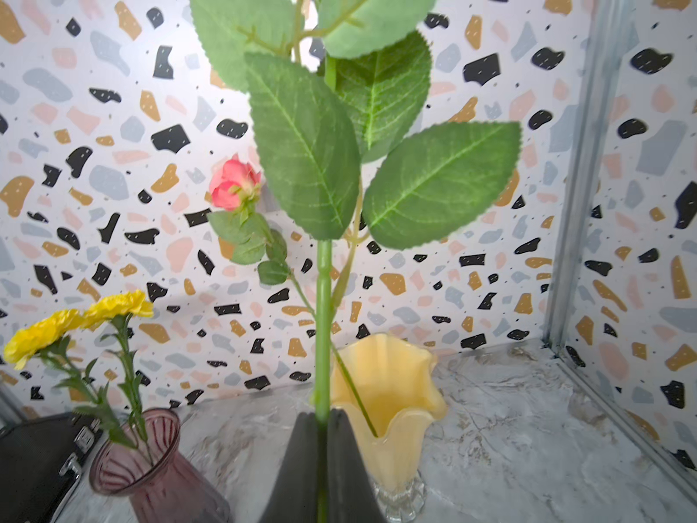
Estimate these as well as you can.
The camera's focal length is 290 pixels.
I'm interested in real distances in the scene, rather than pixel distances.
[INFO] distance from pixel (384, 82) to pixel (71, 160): 0.579 m.
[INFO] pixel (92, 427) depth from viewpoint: 0.568 m.
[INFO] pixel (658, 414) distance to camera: 0.521 m.
